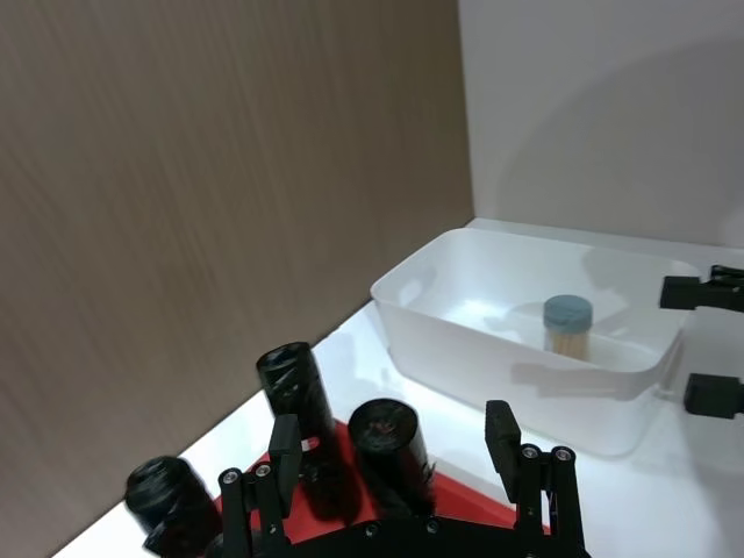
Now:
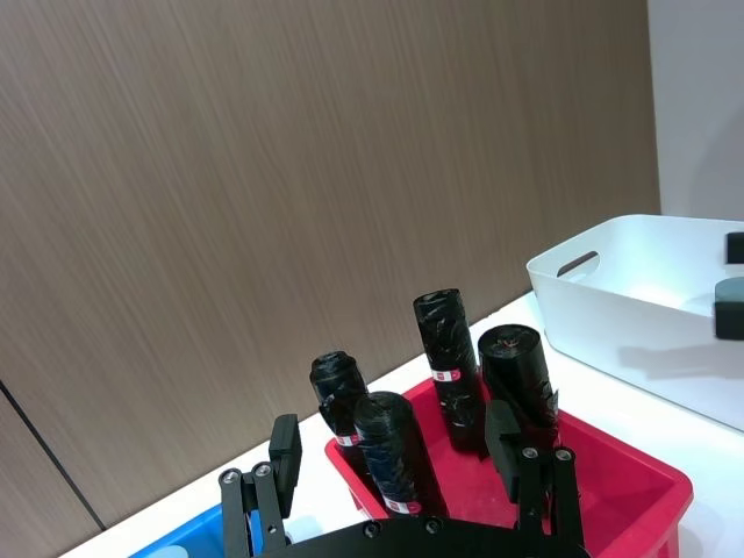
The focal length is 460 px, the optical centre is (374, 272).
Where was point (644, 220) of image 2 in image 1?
[472, 235]
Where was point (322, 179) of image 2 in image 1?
[118, 202]
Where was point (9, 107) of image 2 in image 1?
out of view
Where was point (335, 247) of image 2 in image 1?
[143, 286]
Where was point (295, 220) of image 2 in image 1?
[82, 258]
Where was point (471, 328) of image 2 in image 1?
[311, 353]
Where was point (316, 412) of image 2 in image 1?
hidden
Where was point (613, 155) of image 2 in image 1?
[435, 161]
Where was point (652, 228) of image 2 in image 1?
[480, 243]
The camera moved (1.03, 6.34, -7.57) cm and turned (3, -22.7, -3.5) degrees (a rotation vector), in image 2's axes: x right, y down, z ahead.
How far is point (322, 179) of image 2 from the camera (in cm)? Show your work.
Match in image 1: (118, 202)
Lens distortion: small
With the camera's turn undone = (118, 202) rotated by (-3, 22.7, 3.5) degrees = (327, 225)
Disparity in y = 225 - 179 = 46 px
Pixels from centre = 225 - 272 = -47 px
Depth = (focal length · move down - pixels from centre · move ahead) / disparity = (460 · 6.34 - (-47) · (-7.57)) / 46 = (2916.4 - 355.79) / 46 = 2560.61 / 46 = 55.7 cm
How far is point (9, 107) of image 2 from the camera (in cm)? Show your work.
Match in image 1: out of view, so can't triangulate
Depth ≈ 41.5 cm
